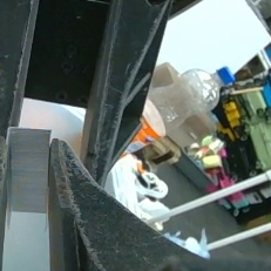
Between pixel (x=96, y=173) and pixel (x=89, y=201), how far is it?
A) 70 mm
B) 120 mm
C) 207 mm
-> A) 70 mm
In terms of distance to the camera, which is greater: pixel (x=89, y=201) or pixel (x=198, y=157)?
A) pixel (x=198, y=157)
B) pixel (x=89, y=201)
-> A) pixel (x=198, y=157)
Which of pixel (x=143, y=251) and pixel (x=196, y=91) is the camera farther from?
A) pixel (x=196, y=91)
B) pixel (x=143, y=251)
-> A) pixel (x=196, y=91)
